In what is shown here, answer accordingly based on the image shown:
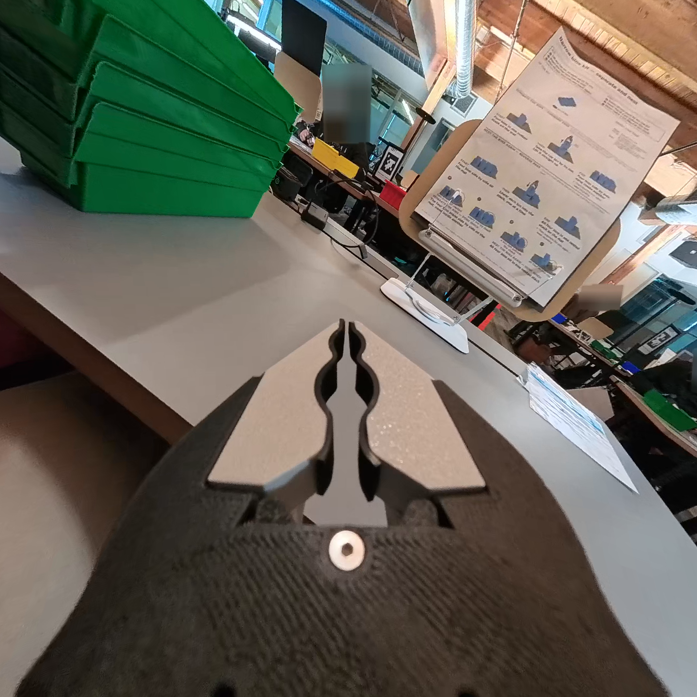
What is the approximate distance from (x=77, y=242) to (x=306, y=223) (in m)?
0.493

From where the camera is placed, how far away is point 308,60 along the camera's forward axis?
5.387 ft

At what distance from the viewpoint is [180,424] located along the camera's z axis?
7.44 inches

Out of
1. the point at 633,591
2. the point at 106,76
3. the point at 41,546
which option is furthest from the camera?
the point at 633,591

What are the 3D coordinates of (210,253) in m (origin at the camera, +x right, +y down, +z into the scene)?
(-0.167, -0.115, 0.354)

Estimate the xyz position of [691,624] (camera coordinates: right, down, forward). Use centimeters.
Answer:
(37.4, 30.1, 31.9)

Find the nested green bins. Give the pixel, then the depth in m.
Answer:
[158, 124], 0.278 m

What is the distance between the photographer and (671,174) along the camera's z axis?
14.798 feet

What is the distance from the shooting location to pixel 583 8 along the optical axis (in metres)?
2.966

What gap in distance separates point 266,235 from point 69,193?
0.255 meters

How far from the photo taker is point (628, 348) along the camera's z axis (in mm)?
4564

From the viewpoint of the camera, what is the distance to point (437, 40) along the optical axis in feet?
15.001

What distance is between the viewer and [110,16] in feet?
0.655

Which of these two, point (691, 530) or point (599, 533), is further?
point (691, 530)

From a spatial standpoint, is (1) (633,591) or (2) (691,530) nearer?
(1) (633,591)

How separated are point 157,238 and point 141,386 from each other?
207 millimetres

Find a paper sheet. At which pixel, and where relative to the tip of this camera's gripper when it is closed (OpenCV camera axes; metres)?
[577,426], offset (0.496, 0.183, 0.481)

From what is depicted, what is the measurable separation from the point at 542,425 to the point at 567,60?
671 millimetres

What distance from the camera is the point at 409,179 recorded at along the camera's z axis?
3.461 meters

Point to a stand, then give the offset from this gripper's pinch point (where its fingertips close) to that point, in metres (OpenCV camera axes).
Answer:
(543, 170), offset (0.337, -0.294, 0.353)
